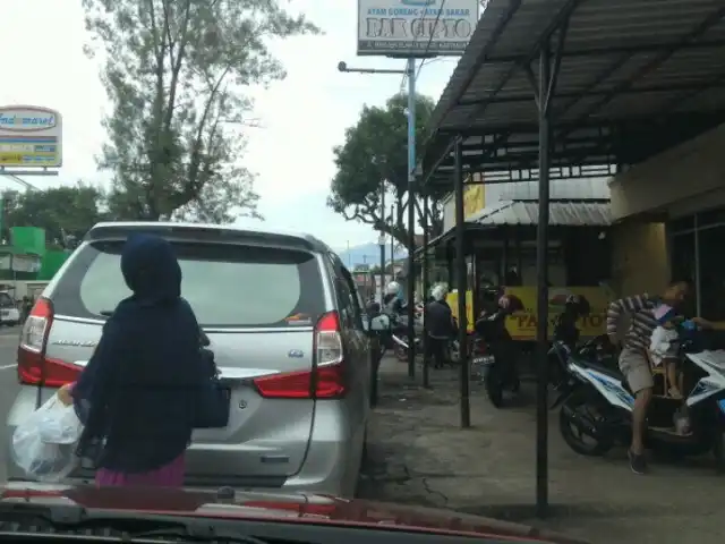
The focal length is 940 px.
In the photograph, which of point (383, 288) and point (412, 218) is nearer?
point (412, 218)

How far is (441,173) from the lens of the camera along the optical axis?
12.8 meters

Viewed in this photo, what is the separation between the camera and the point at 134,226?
15.7 ft

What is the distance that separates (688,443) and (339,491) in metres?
4.27

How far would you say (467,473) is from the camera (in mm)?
7875

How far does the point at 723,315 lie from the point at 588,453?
5338 millimetres

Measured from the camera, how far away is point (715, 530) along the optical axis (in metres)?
6.03

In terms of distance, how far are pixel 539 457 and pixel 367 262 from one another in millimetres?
61907

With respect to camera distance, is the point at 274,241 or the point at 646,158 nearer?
the point at 274,241

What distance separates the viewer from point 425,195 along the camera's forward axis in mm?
15586

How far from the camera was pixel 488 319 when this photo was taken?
12.1 meters

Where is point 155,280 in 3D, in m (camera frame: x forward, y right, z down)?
(3.78, -0.83, 0.03)

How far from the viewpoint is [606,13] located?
6.22 meters

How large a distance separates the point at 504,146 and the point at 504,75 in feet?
11.3

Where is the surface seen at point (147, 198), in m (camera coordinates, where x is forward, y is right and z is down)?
(27.86, -6.33, -2.16)

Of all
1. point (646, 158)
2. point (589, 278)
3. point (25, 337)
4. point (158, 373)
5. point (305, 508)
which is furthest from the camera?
point (589, 278)

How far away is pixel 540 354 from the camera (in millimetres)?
6480

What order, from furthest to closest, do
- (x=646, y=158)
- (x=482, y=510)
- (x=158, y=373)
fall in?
(x=646, y=158) > (x=482, y=510) > (x=158, y=373)

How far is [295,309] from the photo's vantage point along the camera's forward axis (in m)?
4.64

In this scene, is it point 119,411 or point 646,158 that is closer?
point 119,411

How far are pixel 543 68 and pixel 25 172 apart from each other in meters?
45.6

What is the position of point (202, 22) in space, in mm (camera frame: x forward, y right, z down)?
(28016, -4754, -7409)

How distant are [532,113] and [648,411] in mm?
3147
